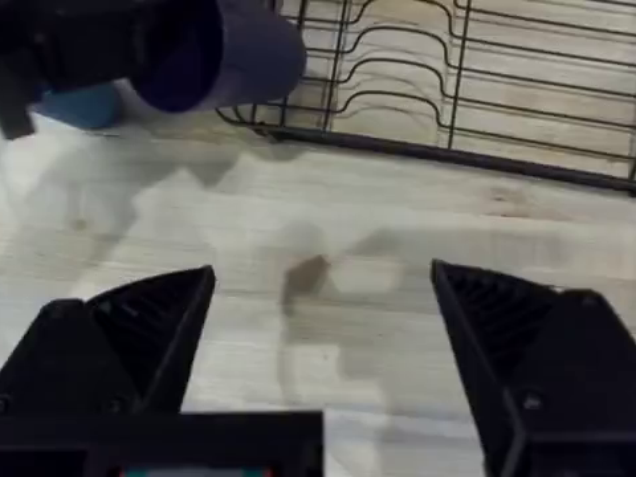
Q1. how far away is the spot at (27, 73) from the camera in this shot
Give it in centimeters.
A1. 19.8 centimeters

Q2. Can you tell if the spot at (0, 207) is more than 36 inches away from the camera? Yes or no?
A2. no

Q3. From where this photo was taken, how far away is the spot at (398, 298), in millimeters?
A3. 425 millimeters

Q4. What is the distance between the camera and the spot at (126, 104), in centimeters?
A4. 44.8 centimeters

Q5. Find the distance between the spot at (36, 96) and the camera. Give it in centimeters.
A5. 20.6 centimeters

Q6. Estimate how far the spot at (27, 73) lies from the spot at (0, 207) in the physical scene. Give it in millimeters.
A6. 305 millimeters

